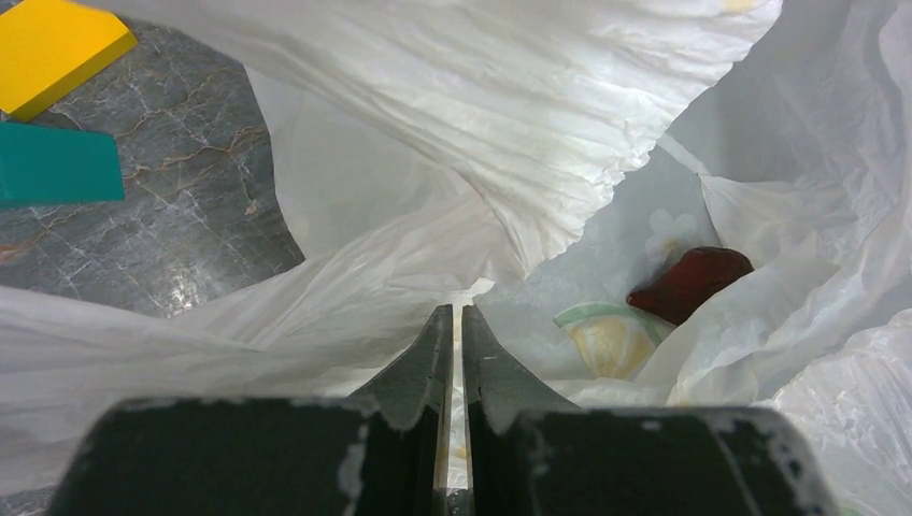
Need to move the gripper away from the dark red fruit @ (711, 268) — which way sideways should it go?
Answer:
left
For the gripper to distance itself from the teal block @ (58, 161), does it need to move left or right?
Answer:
right
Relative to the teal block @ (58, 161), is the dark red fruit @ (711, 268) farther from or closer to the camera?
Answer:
farther
